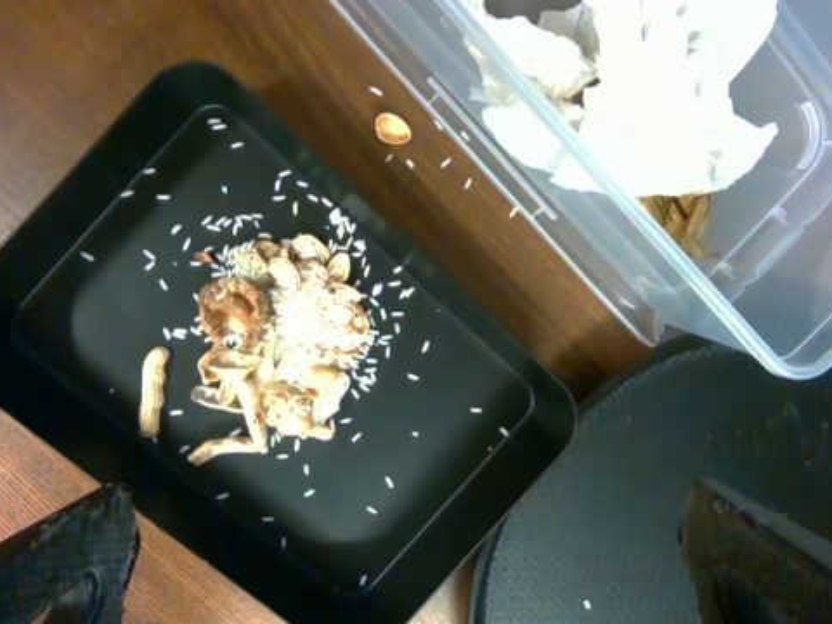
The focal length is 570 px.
The left-right offset of the shallow black tray at (14, 330) with respect to the end effector is 21.0 cm left.
Counting only the direction the gripper points, the shallow black tray at (14, 330) is ahead of the jaw tips by 18.8 cm.
